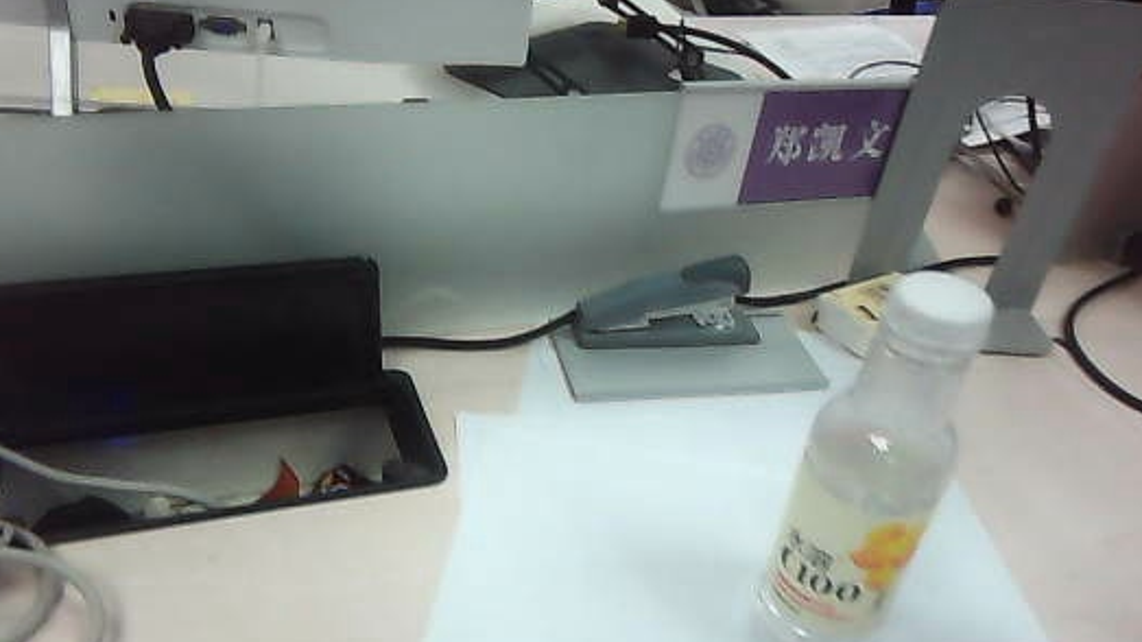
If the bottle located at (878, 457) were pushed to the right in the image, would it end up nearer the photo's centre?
no
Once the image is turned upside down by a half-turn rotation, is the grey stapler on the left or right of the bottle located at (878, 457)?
right
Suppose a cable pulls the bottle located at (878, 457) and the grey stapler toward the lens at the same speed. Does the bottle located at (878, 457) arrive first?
yes
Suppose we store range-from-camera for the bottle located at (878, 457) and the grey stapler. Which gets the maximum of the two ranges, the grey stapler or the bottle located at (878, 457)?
the grey stapler
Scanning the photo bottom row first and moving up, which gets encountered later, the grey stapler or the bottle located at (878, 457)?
the grey stapler
